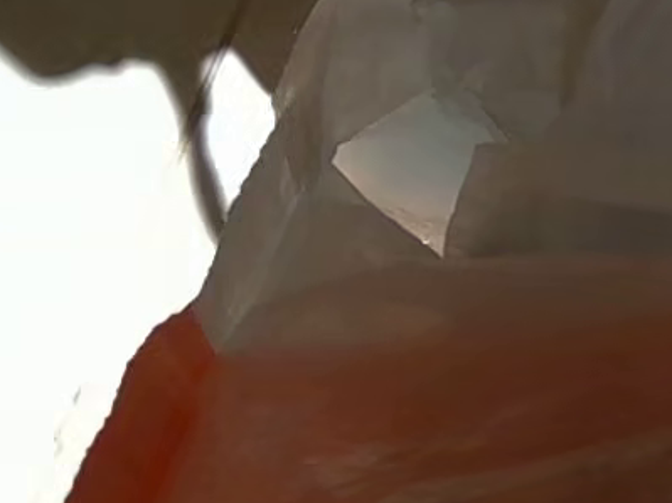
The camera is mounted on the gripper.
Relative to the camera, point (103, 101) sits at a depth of 37.2 cm.
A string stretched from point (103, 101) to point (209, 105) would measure 3.3 cm.
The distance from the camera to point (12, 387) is 41.5 cm.
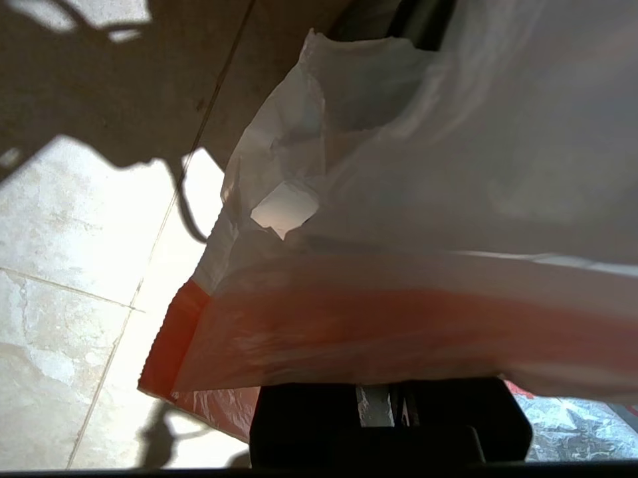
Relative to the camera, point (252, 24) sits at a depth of 30.5 cm.
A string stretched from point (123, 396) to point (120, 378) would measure 2.3 cm.
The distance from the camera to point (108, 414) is 43.7 cm.
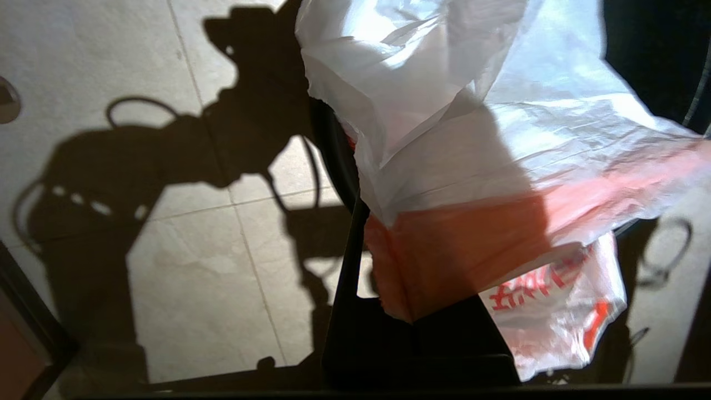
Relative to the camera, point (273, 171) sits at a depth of 48.3 cm.
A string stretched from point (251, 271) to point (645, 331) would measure 75.7 cm.
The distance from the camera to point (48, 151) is 43.7 cm.
